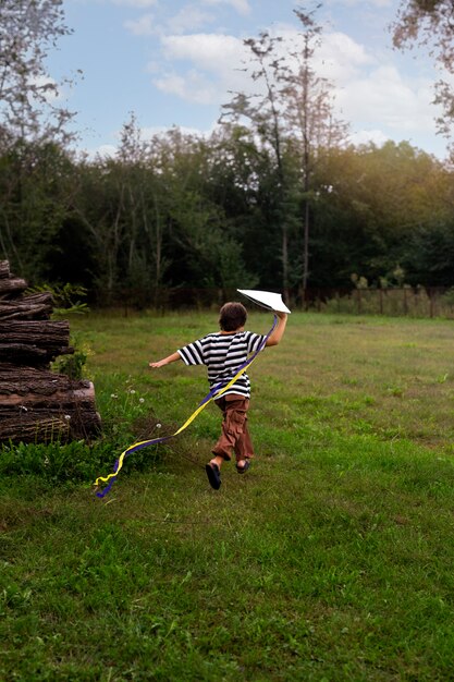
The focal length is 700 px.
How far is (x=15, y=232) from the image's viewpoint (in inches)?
1070

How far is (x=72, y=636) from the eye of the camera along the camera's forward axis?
3.27m

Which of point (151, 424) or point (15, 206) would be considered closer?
point (151, 424)

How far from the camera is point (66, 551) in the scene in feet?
13.6

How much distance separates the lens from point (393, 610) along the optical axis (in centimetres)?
361

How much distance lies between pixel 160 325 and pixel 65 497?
672 inches

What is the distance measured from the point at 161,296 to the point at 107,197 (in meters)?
5.31

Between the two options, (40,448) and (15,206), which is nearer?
(40,448)

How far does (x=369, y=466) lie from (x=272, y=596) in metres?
2.73

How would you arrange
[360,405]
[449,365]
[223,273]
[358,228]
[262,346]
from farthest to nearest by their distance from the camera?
[358,228] > [223,273] > [449,365] > [360,405] > [262,346]

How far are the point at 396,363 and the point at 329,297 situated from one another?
21.3 m

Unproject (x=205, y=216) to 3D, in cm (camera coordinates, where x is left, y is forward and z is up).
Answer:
(105, 3341, 599)

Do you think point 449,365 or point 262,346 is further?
point 449,365

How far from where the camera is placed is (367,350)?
15.7 metres

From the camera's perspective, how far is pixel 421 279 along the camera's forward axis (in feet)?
117

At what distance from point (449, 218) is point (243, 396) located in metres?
32.2

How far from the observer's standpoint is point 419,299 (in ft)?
93.9

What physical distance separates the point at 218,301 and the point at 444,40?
44.7ft

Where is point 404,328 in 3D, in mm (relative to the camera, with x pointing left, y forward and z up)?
(-5684, 22266, 401)

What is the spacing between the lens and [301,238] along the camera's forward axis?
128 feet

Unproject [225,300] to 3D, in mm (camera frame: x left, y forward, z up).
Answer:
(49, 31266, 1836)

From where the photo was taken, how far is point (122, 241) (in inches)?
1212

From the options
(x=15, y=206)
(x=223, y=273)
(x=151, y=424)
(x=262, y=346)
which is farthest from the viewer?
(x=223, y=273)
